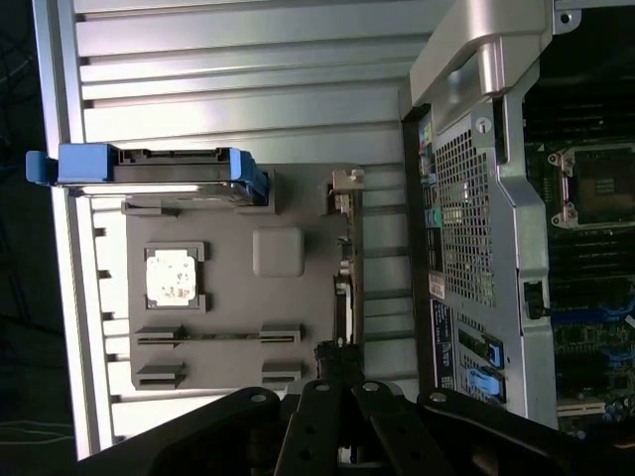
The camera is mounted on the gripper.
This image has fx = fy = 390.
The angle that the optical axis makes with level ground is 89 deg.
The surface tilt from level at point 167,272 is 3 deg.
